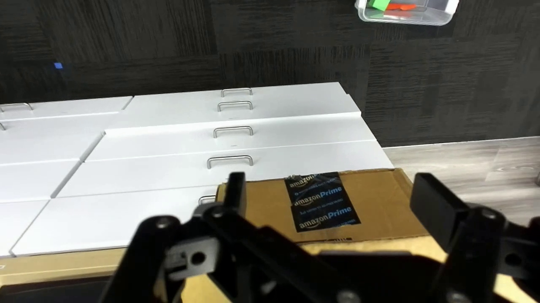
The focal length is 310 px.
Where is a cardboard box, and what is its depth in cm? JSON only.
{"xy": [298, 204], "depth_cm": 35.4}
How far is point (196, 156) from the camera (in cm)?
79.3
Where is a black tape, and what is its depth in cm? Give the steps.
Pixel: (323, 211)
Endpoints: (291, 205), (348, 196)
Span in the image = sqrt((348 - 291)^2 + (205 - 196)^2) = 58 px
True span ≈ 6.8 cm
Distance from the camera = focal length * true span / span in the image = 310 * 6.8 / 58 = 36.3 cm
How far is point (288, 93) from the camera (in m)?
1.10
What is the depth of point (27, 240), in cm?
57.5
